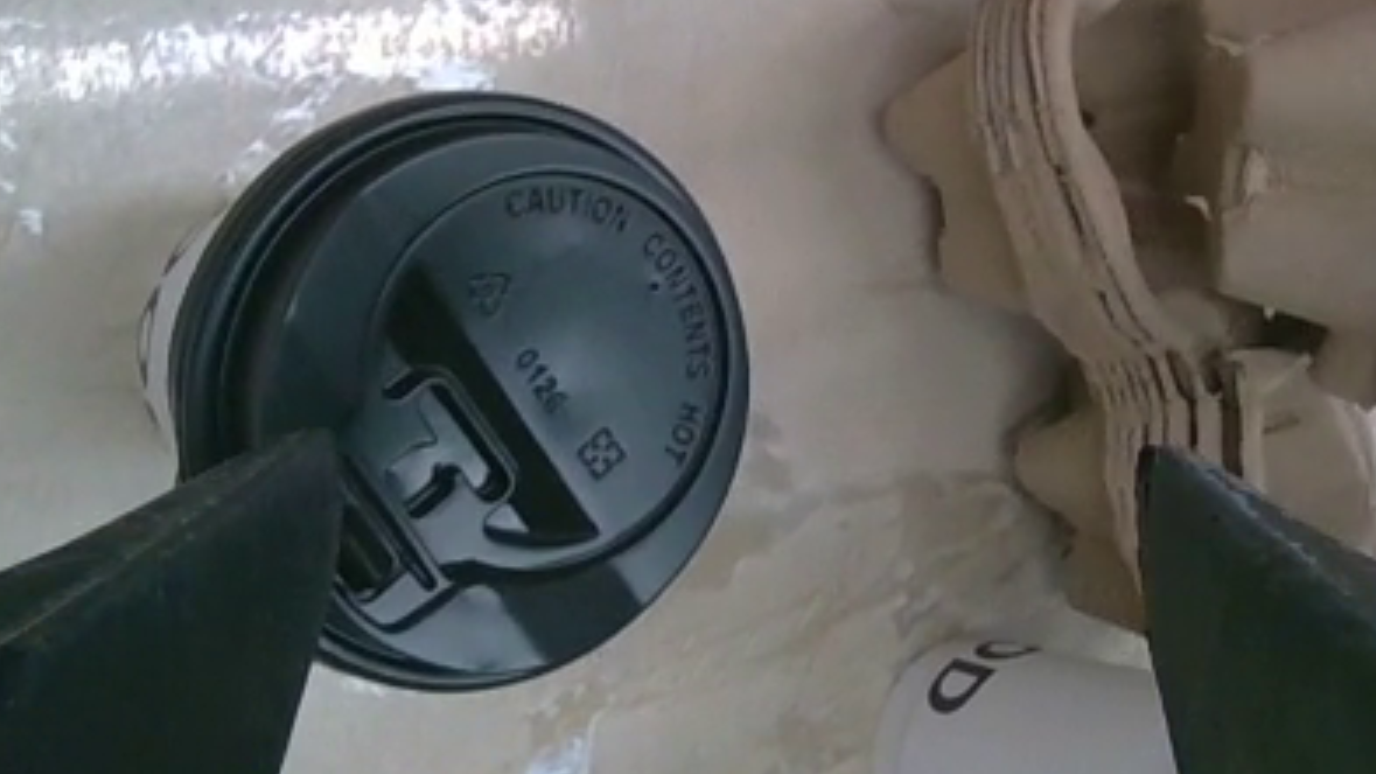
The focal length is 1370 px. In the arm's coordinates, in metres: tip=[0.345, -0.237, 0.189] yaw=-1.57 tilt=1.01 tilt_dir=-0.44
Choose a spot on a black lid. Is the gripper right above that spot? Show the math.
Black lid: pixel (470, 285)
Spot straight below the gripper: (508, 421)
Gap right in the picture ≈ -0.006 m
Gap up in the picture ≈ 0.020 m
Picture right, in the arm's axes = (cos(yaw), sin(yaw)) = (cos(-1.57), sin(-1.57)) = (0.001, -1.000)
Picture up, in the arm's axes = (-sin(yaw), cos(yaw)) = (1.000, 0.001)
Move = gap right × picture right + gap up × picture up = -0.006 × (0.001, -1.000) + 0.020 × (1.000, 0.001) = (0.020, 0.006) m
Target = tip + move = (0.345, -0.237) + (0.020, 0.006) = (0.365, -0.231) m
Distance to move = √(0.020² + 0.006²) = 0.021 m
Lined up (within 0.02 m)? 0.021 ≥ 0.02, so no
